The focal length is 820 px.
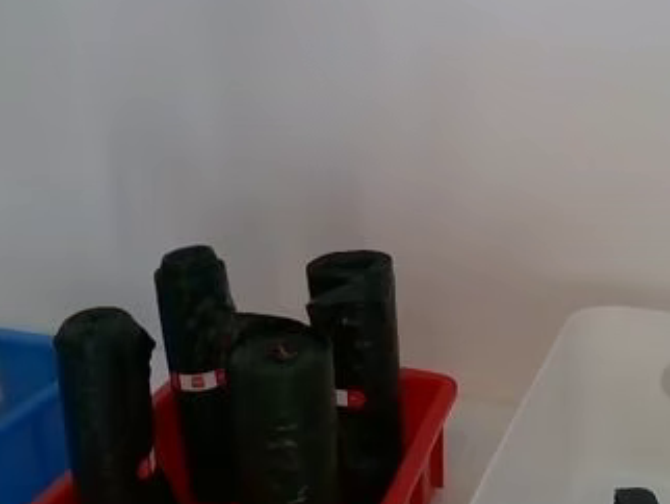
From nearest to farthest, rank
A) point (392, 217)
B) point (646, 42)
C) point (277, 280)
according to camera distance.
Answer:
1. point (646, 42)
2. point (392, 217)
3. point (277, 280)

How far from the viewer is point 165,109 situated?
640 mm

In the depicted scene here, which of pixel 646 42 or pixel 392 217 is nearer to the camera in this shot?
pixel 646 42

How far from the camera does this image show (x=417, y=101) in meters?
0.560

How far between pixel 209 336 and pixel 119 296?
0.279 meters

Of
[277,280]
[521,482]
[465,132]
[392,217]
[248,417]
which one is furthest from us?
[277,280]

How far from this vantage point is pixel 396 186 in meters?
0.587

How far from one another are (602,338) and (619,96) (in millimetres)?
153

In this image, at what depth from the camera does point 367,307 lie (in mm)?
435

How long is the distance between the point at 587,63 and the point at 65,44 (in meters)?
0.394

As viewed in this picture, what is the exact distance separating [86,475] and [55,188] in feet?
1.203

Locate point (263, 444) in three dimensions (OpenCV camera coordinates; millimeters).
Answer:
(-30, 82, 353)

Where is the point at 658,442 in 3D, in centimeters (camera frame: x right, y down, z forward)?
(20.4, 12.0, 49.4)

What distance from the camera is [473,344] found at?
608mm

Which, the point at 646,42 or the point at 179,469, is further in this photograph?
the point at 179,469

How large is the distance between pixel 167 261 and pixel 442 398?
0.178 metres

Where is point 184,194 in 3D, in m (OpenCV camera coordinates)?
(-0.116, -0.045, 0.660)

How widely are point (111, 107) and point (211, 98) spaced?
89 millimetres

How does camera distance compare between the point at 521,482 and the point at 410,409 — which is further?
the point at 410,409

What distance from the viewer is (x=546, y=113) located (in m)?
0.527

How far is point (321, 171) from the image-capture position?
1.992 ft

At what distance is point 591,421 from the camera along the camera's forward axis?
1.655ft

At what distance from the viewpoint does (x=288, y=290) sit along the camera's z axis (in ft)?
2.149
